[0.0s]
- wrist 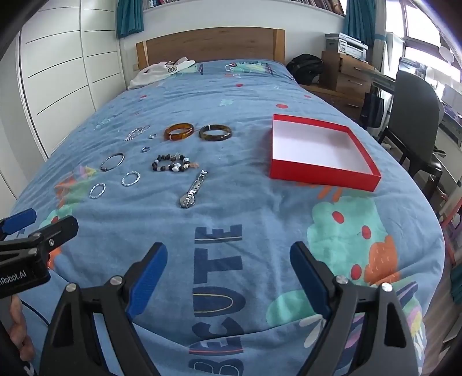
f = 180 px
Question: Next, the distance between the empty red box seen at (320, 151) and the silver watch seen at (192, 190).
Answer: 278 mm.

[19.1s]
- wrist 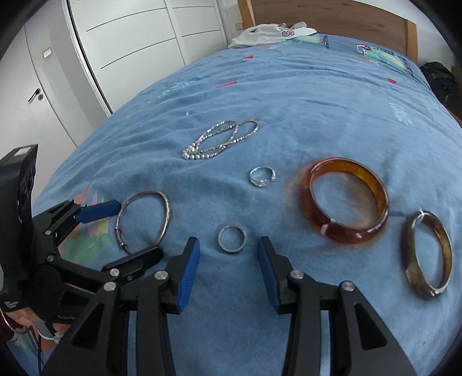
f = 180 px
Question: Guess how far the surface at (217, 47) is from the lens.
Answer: 1261 mm.

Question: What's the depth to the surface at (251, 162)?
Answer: 158 mm.

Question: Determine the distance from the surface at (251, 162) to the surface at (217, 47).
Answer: 1776 mm.

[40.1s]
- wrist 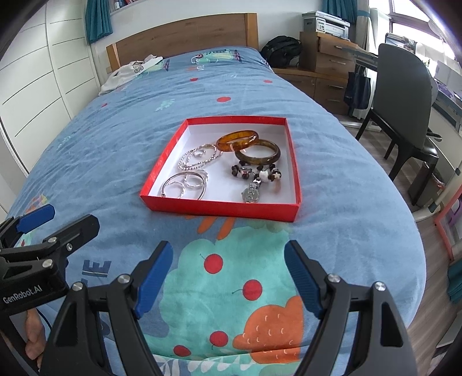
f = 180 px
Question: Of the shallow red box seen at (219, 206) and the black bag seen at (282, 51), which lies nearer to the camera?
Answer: The shallow red box.

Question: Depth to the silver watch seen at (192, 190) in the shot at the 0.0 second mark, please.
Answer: 273 mm.

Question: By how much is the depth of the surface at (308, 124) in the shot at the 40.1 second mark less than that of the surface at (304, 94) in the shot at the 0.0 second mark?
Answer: 393 mm.

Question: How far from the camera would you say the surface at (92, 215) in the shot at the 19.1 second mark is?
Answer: 152 mm.

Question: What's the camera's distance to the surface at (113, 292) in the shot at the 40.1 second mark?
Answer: 59 mm.

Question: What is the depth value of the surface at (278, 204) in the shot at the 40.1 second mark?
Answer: 185 mm.

